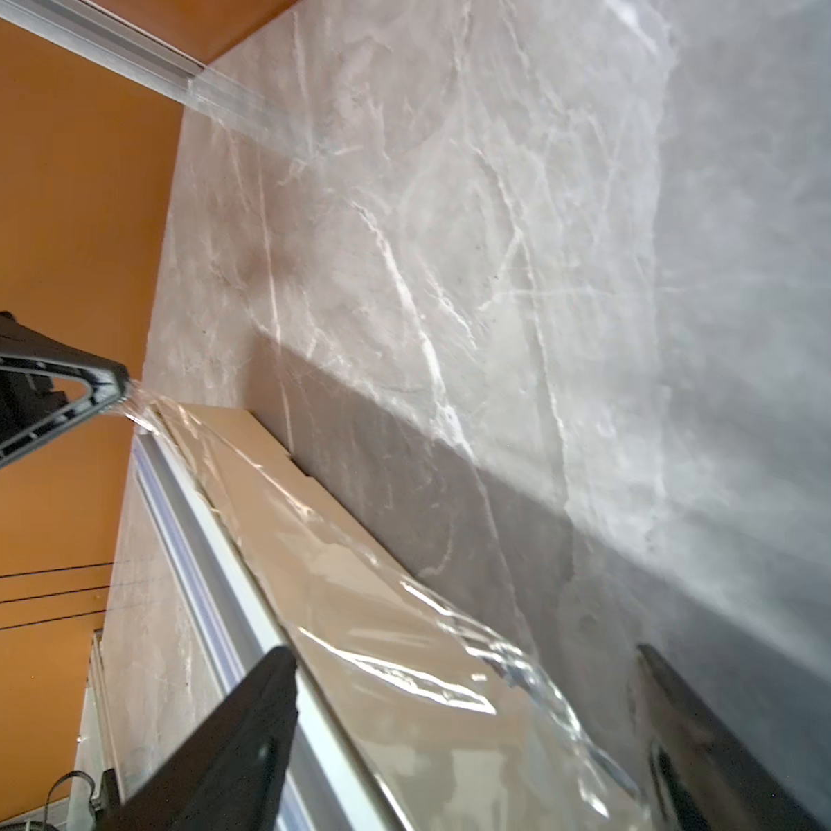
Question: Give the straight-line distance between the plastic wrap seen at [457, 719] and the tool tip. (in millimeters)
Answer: 55

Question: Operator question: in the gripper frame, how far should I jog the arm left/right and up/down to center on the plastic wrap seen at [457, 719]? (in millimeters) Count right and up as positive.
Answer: -1, -51

